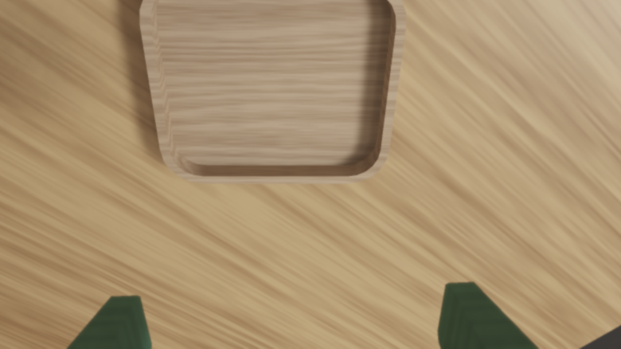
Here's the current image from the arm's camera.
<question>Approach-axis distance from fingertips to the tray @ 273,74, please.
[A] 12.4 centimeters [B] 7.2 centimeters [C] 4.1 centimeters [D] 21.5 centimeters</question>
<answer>[A]</answer>
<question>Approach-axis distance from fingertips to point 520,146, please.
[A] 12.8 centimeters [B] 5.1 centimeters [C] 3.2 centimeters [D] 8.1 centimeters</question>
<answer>[A]</answer>
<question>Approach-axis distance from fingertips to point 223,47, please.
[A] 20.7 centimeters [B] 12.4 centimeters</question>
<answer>[B]</answer>
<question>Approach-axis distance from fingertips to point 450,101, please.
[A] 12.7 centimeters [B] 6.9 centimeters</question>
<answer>[A]</answer>
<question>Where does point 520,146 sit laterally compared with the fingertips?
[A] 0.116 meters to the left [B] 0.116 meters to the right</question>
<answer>[B]</answer>
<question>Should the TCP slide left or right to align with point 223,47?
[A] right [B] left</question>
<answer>[B]</answer>
